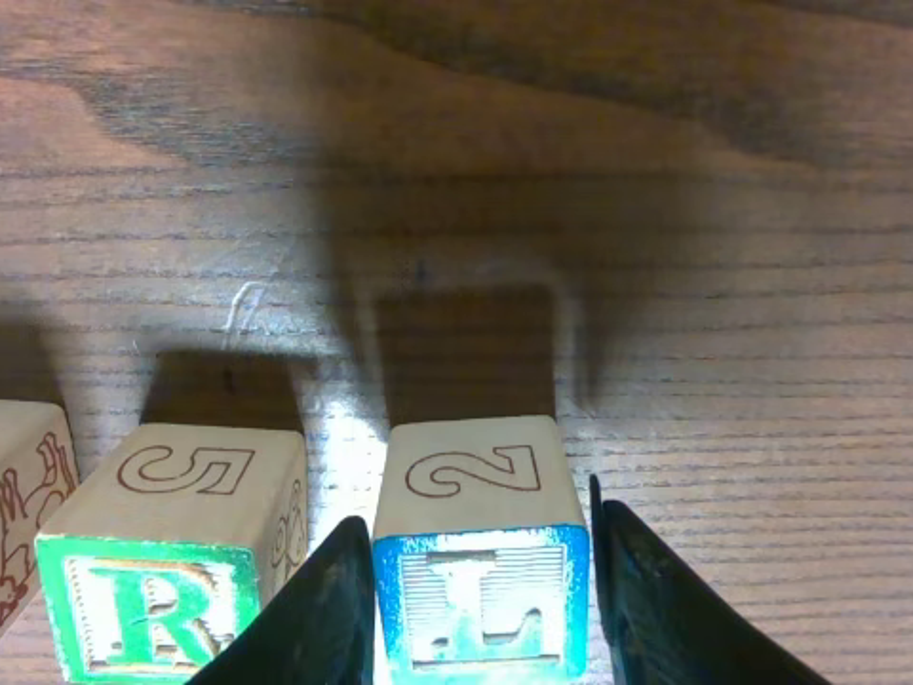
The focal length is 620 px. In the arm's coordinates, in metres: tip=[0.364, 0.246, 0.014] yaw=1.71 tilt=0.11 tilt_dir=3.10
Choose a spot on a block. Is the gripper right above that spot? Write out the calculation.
Block: pixel (482, 535)
Going straight down, the gripper lands at: (468, 566)
Offset right in the picture ≈ 0.002 m
Offset up in the picture ≈ 0.012 m
Picture right, in the arm's axes = (cos(yaw), sin(yaw)) = (cos(1.71), sin(1.71)) = (-0.139, 0.990)
Picture up, in the arm's axes = (-sin(yaw), cos(yaw)) = (-0.990, -0.139)
Move = offset right · picture right + offset up · picture up = 0.002 · (-0.139, 0.990) + 0.012 · (-0.990, -0.139) = (-0.012, 0.000) m
Target = tip + move = (0.364, 0.246) + (-0.012, 0.000) = (0.352, 0.246) m
Length of the move = √((-0.012)² + 0.000²) = 0.012 m
Lined up (within 0.02 m)? 0.012 < 0.02, so yes
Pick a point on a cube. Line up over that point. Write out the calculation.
Cube: pixel (174, 545)
Going straight down, the gripper lands at: (468, 566)
Offset right in the picture ≈ -0.040 m
Offset up in the picture ≈ 0.011 m
Picture right, in the arm's axes = (cos(yaw), sin(yaw)) = (cos(1.71), sin(1.71)) = (-0.139, 0.990)
Picture up, in the arm's axes = (-sin(yaw), cos(yaw)) = (-0.990, -0.139)
Move = offset right · picture right + offset up · picture up = -0.040 · (-0.139, 0.990) + 0.011 · (-0.990, -0.139) = (-0.005, -0.041) m
Target = tip + move = (0.364, 0.246) + (-0.005, -0.041) = (0.359, 0.205) m
Length of the move = √((-0.005)² + (-0.041)²) = 0.041 m
Lined up already (within 0.02 m)? 0.041 ≥ 0.02, so no
